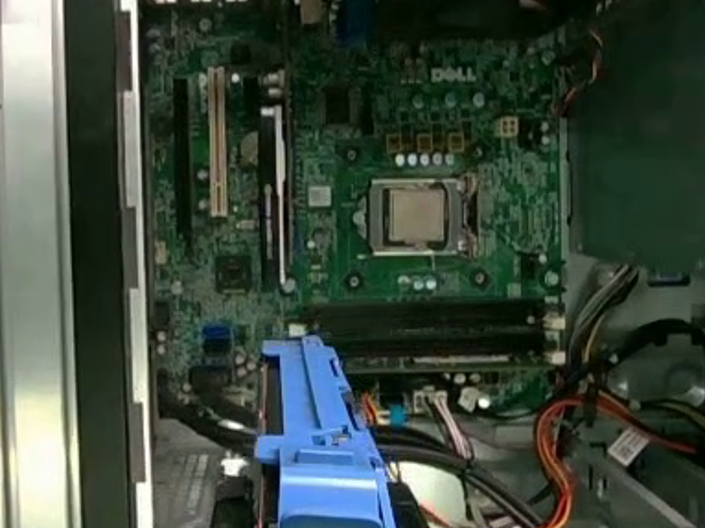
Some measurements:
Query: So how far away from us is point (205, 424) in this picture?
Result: 38.1 centimetres.
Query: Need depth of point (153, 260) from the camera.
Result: 41.8 centimetres.
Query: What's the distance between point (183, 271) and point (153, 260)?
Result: 1.8 centimetres.
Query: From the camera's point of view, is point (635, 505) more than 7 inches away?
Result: Yes.
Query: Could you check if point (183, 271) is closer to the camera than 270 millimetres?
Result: No.
